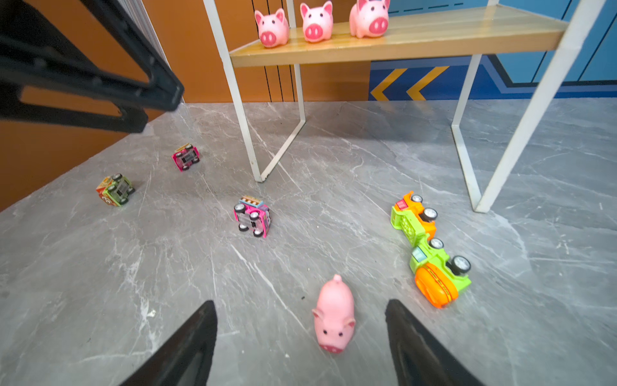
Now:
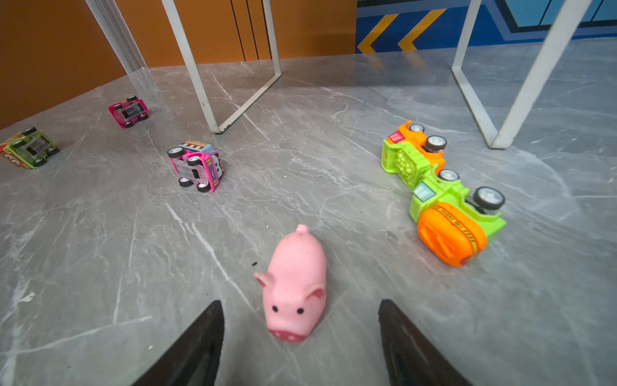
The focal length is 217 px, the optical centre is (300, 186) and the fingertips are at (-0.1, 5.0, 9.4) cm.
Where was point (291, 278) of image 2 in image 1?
[334, 313]
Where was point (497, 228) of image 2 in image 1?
[465, 286]
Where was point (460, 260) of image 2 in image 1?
[441, 305]
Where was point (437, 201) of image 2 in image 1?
[427, 262]
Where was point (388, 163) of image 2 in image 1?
[395, 222]
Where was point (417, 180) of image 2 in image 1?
[415, 243]
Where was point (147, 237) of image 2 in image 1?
[223, 272]
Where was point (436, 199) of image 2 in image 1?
[427, 260]
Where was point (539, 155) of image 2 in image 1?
[510, 220]
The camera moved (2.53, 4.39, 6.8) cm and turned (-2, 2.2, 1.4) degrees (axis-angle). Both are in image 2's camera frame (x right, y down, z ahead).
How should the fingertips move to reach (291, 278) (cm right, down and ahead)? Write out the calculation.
Match in image 1: (334, 313)
Lens distortion: small
Corrected for the turn = (334, 313) rotated by (2, -2.2, -1.4) degrees = (328, 302)
Disparity in x = 328 − 291 = 37 px
Pixels from centre = 328 − 300 = 28 px
Depth = (focal length × move right − pixels from centre × move ahead) / disparity = (217 × 2.53 − 28 × 6.8) / 37 = (549.01 − 190.4) / 37 = 358.61 / 37 = 9.7 cm
Right of the camera ≈ -0.4 cm
Down from the camera ≈ 3.9 cm
Offset = (right, down, depth) − fingertips = (-0.4, 3.9, 9.7) − (-0.1, 5.0, 9.4) = (-0.3, -1.1, 0.3) cm
Between the fingers? maybe
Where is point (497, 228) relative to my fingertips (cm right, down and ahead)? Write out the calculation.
Match in image 1: (465, 286)
Lens distortion: small
Corrected for the turn = (465, 286) rotated by (2, -2.2, -1.4) degrees = (452, 271)
Disparity in x = 452 − 497 = -45 px
Pixels from centre = 452 − 300 = 152 px
Depth = (focal length × move right − pixels from centre × move ahead) / disparity = (217 × 2.53 − 152 × 6.8) / (-45) = (549.01 − 1033.6) / (-45) = -484.59 / (-45) = 10.8 cm
Right of the camera = (x − centre x) × depth / focal length = (497 − 300) × 10.8 / 217 = 9.8 cm
Down from the camera = (y − centre y) × depth / focal length = (228 − 186) × 10.8 / 217 = 2.1 cm
Offset = (right, down, depth) − fingertips = (9.8, 2.1, 10.8) − (-0.1, 5.0, 9.4) = (9.9, -2.9, 1.4) cm
Between the fingers? no
